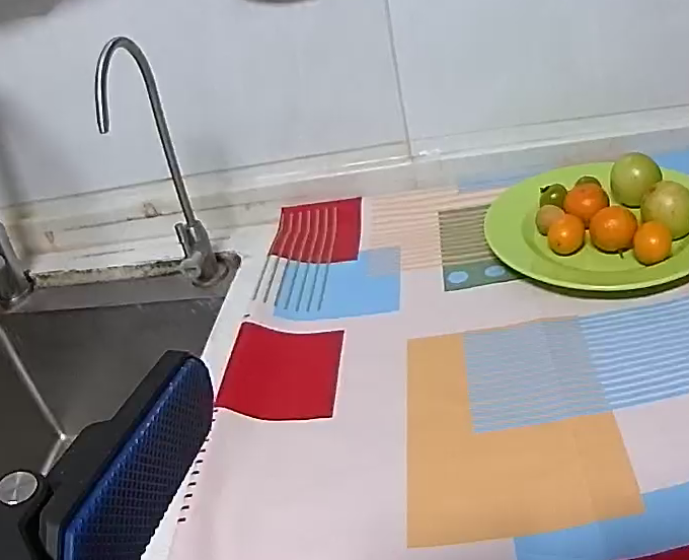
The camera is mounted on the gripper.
**which is deeper the spot at (182,343) or the spot at (251,335)
1) the spot at (251,335) 2) the spot at (182,343)**
2

**Roughly how far is the spot at (251,335) from the spot at (420,222) in the actual scene?
1) 135 millimetres 2) 86 millimetres 3) 213 millimetres 4) 55 millimetres**
3

**Which sits further from the lens, the spot at (420,222) or the spot at (634,193)?
1) the spot at (634,193) 2) the spot at (420,222)**
2

**Estimate the true distance between the spot at (634,193) and the spot at (172,74).
1) 222 millimetres 2) 480 millimetres 3) 1038 millimetres 4) 2245 millimetres**
2

**In terms of distance to the camera, which is greater: the spot at (172,74) or the spot at (251,523)?
1) the spot at (172,74) 2) the spot at (251,523)**
1

**distance from the spot at (227,184) to the spot at (182,343)?
1) 197 millimetres 2) 867 millimetres 3) 414 millimetres**
1

**Give the depth of the spot at (227,184) relative to the camera.
1) 336 millimetres 2) 674 millimetres 3) 1352 millimetres 4) 167 millimetres**
2

